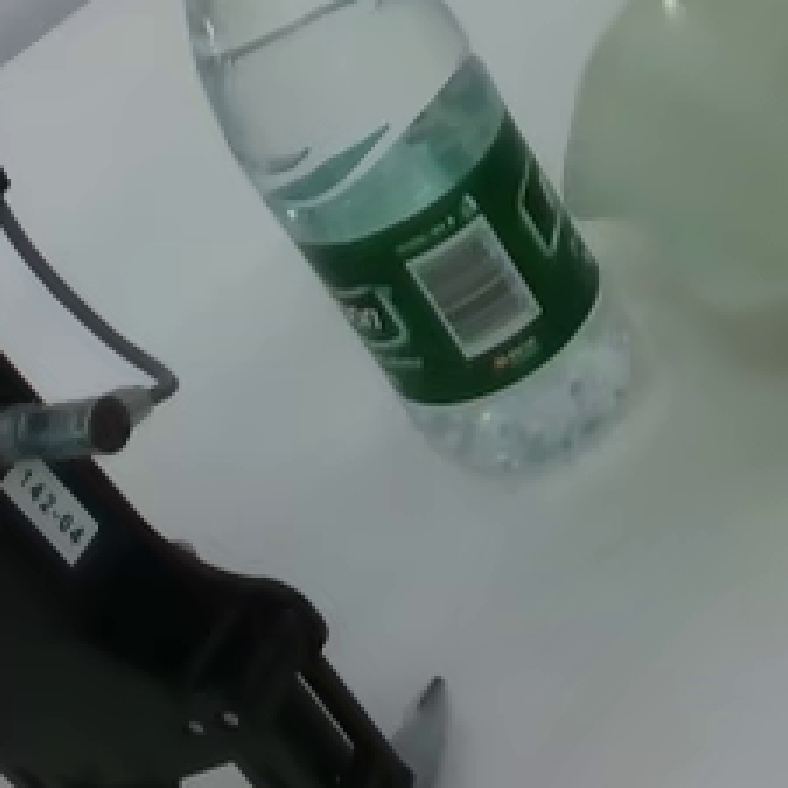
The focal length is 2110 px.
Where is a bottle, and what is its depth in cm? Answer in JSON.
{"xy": [355, 103], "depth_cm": 46.3}
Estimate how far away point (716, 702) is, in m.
0.433
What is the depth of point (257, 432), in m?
0.586
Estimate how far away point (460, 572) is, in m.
0.501
